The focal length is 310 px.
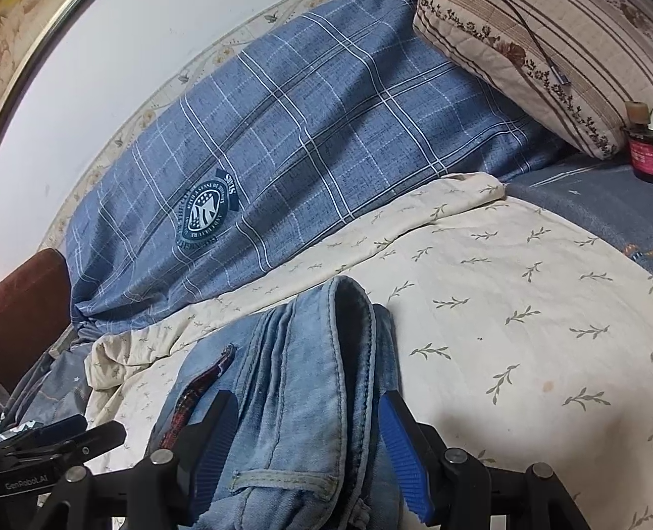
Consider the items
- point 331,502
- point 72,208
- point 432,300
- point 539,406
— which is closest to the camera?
point 331,502

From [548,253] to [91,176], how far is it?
1223 millimetres

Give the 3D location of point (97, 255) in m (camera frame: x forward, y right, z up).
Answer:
(0.610, -0.556, 0.047)

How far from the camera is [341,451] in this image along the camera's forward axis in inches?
5.09

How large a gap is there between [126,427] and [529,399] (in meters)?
0.49

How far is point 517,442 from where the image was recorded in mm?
116

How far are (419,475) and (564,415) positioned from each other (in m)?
0.11

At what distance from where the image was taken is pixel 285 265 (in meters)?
0.50

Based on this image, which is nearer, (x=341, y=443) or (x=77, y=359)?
(x=341, y=443)

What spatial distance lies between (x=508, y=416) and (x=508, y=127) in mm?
442

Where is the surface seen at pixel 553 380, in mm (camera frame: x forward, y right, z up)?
(127, 126, -57)

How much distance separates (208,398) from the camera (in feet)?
0.62

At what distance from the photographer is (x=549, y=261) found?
20.0 cm

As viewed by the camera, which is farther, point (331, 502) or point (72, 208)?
point (72, 208)

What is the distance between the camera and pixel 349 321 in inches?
8.00

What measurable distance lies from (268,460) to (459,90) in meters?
0.52

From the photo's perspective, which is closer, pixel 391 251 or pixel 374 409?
pixel 374 409

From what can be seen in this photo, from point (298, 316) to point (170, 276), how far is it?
1.511 feet

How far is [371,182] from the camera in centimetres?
44.9

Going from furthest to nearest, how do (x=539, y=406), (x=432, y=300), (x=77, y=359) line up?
(x=77, y=359) > (x=432, y=300) > (x=539, y=406)

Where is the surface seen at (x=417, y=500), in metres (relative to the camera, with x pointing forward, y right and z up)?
(0.061, 0.025, -0.060)

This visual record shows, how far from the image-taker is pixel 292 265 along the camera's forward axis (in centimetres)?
48.2

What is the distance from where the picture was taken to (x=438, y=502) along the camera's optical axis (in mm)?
55
